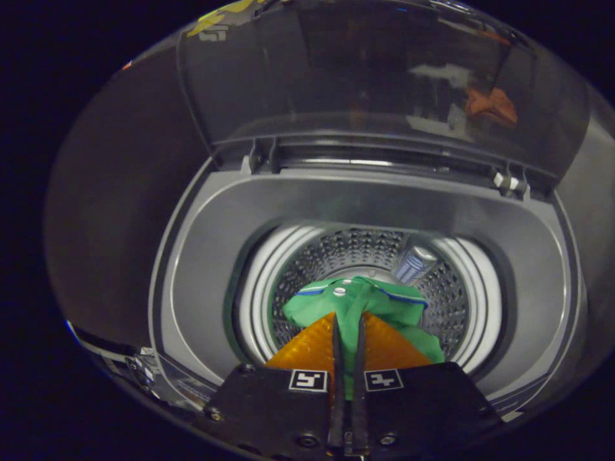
distance camera pixel (289, 364)
Use cm. Number only.
Answer: 7.7
Need depth of pixel (388, 373) from the camera. Use cm. Number only.
Answer: 5.6
Can you tell me whether pixel (385, 331) or pixel (250, 369) is closer to the camera?
Answer: pixel (250, 369)
From where this photo was taken, how far away is pixel (316, 353), in cm? Number only.
Answer: 8.6
For this image, is pixel (338, 330) less than 6.4cm away from the camera? True or false?
Answer: False.
Estimate the distance between the camera and pixel (321, 348). Use cm. Number only.
Answer: 9.0
